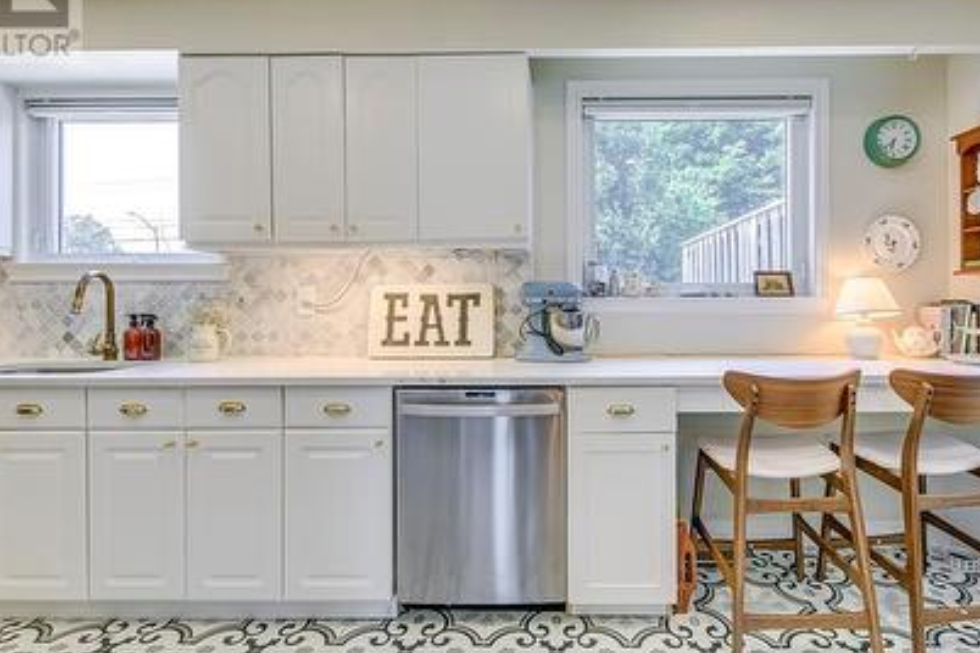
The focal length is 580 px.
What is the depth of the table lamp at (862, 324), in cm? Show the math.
Endpoints: (867, 275), (867, 359)
Real span ≈ 36.7 cm
Span in the image = 359 - 275 = 84 px
Depth = focal length * real span / span in the image = 580 * 36.7 / 84 = 253.4 cm
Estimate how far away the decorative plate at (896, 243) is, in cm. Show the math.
Endpoints: (863, 243), (922, 243)
Real span ≈ 27.7 cm
Span in the image = 922 - 863 = 59 px
Depth = focal length * real span / span in the image = 580 * 27.7 / 59 = 272.3 cm
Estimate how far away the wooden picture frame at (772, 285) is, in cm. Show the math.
Endpoints: (754, 284), (794, 284)
Real span ≈ 19.5 cm
Span in the image = 794 - 754 = 40 px
Depth = focal length * real span / span in the image = 580 * 19.5 / 40 = 282.8 cm
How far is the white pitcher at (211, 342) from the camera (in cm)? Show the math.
Endpoints: (188, 342), (230, 342)
Real span ≈ 18.8 cm
Span in the image = 230 - 188 = 42 px
Depth = focal length * real span / span in the image = 580 * 18.8 / 42 = 259.6 cm
